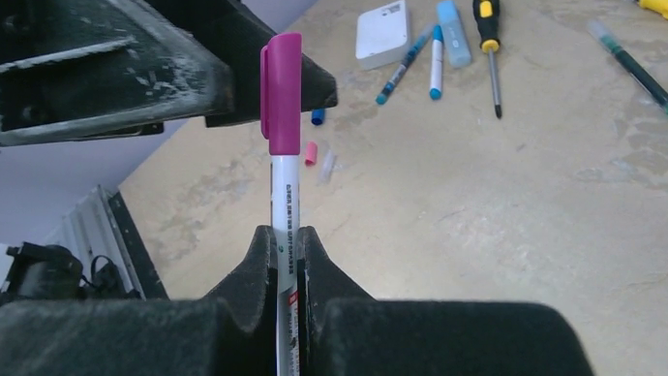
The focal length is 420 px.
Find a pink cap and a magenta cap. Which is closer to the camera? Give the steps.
Pink cap: at (311, 156), depth ≈ 51.4 cm
Magenta cap: at (282, 55), depth ≈ 13.9 cm
Depths: 13.9 < 51.4
Answer: magenta cap
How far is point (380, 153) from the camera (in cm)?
47.0
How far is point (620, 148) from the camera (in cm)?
34.7
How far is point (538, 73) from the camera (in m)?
0.43
